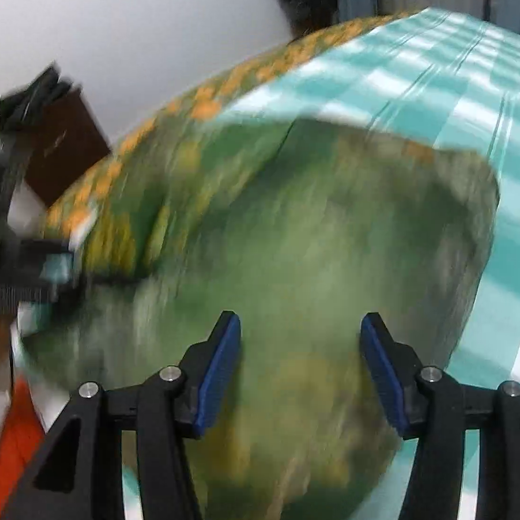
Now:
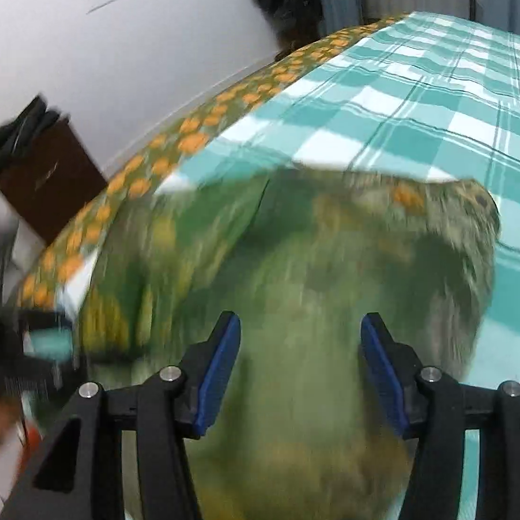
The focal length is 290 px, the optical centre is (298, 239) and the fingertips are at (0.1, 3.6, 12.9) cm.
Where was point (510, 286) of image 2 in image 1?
[509, 250]
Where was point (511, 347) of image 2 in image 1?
[510, 309]
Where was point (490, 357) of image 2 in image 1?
[488, 319]
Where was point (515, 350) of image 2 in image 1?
[514, 313]
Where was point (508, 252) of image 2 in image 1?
[507, 220]
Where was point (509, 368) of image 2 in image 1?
[508, 330]
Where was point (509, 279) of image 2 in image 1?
[508, 244]
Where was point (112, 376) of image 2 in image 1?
[114, 298]
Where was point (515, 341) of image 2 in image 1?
[514, 304]
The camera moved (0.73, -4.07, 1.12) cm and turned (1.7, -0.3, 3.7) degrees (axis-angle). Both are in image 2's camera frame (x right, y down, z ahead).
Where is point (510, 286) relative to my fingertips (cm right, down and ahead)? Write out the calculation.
In image 1: (509, 250)
Lens distortion: too large to triangulate
Depth: about 22.9 cm
Right of the camera: about 21.1 cm
Down from the camera: about 4.7 cm
From the fingertips = (right, down, depth) - fingertips = (21.1, 4.7, 22.9) - (0.1, 3.6, 12.9) = (21.0, 1.1, 10.0) cm
If I closed now, would that point be between the fingertips? no
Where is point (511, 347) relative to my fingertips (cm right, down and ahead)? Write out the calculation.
In image 1: (510, 309)
Lens distortion: too large to triangulate
Depth: about 19.5 cm
Right of the camera: about 19.1 cm
Down from the camera: about 9.7 cm
From the fingertips = (right, down, depth) - fingertips = (19.1, 9.7, 19.5) - (0.1, 3.6, 12.9) = (19.0, 6.1, 6.6) cm
If I closed now, would that point be between the fingertips? no
